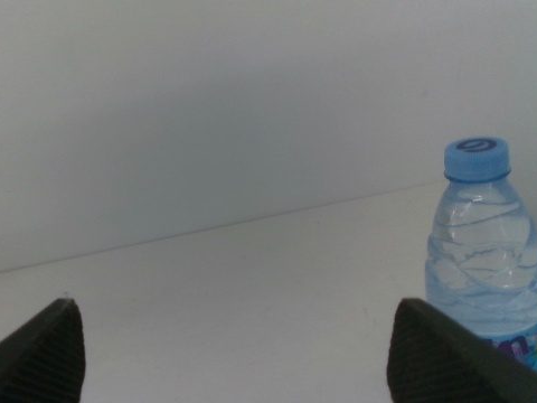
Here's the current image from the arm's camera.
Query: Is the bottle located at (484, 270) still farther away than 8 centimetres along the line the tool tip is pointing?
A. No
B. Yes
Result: B
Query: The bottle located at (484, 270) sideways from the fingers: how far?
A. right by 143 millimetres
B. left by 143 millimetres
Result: A
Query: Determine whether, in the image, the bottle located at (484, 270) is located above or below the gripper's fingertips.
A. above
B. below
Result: A
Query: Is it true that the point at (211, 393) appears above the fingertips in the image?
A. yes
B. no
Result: B
